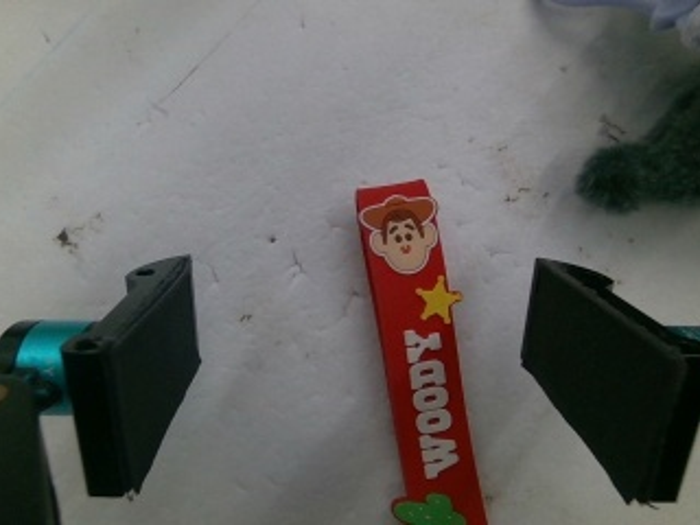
Query: In three-dimensional space, how far apart are the red Woody keychain strap at (418,362) and the point at (246,322)?
[a] 4.2 cm
[b] 7.4 cm
Result: [a] 4.2 cm
Query: Depth of the red Woody keychain strap at (418,362) from the viewer?
[a] 18.5 cm
[b] 10.8 cm
Result: [b] 10.8 cm
Query: camera to the point at (173,493) distance pls
[a] 4.9 cm
[b] 10.6 cm
Result: [b] 10.6 cm
Query: How far does the camera sit from the point at (169,147)?
[a] 12.1 cm
[b] 6.1 cm
Result: [a] 12.1 cm
Query: From this vantage point, how far off is the point at (329,217)?
[a] 12.1 cm
[b] 23.1 cm
Result: [a] 12.1 cm
Query: Check: the point at (246,322) nearer than 6 cm to camera?
[a] Yes
[b] No
Result: [b] No
Query: Tell me how far into the scene the point at (204,292) sits, measured from the camera.
[a] 11.5 cm
[b] 16.8 cm
Result: [a] 11.5 cm
